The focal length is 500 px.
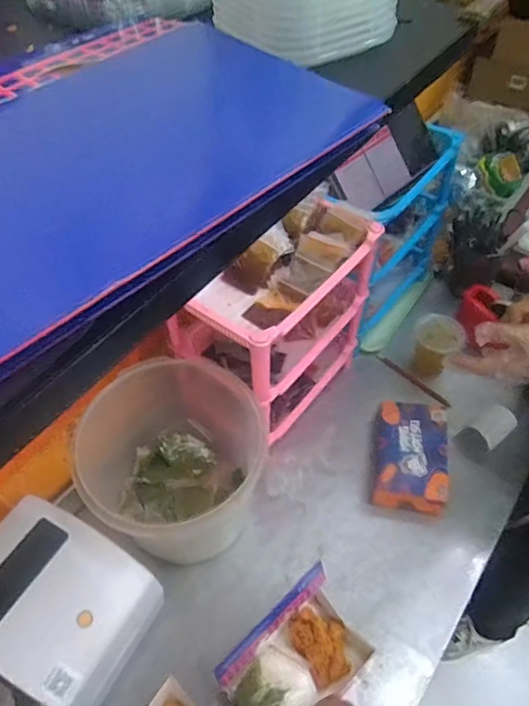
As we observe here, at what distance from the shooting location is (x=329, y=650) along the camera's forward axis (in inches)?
26.45

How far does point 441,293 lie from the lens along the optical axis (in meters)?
1.148

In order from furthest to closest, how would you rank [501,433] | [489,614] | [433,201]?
1. [489,614]
2. [433,201]
3. [501,433]

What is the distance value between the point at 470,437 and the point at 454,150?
19.93 inches

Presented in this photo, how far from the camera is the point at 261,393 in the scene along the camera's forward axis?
2.339ft

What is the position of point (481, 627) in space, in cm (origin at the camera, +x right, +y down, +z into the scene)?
(57.5, 72.5, 132.9)

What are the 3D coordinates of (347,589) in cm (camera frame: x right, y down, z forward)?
(12.5, 35.6, 75.7)

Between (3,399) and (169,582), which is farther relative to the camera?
(169,582)

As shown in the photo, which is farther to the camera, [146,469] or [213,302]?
[146,469]

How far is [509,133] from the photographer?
1.238 metres

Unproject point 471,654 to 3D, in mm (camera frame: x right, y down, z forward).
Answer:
(546, 797, 1327)

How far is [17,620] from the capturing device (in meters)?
0.584

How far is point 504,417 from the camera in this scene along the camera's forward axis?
891 mm

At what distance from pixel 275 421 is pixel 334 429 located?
0.113 m

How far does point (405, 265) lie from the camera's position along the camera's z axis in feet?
3.555

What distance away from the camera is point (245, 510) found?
2.697 feet

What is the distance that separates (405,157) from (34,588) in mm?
864

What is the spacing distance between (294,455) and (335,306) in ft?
0.898

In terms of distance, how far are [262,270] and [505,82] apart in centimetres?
113.2

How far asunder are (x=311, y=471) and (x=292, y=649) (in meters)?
0.275

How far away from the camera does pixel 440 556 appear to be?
2.612 feet

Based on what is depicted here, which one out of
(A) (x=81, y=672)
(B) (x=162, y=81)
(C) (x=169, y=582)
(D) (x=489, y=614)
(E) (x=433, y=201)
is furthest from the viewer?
(D) (x=489, y=614)

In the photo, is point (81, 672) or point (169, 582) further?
point (169, 582)
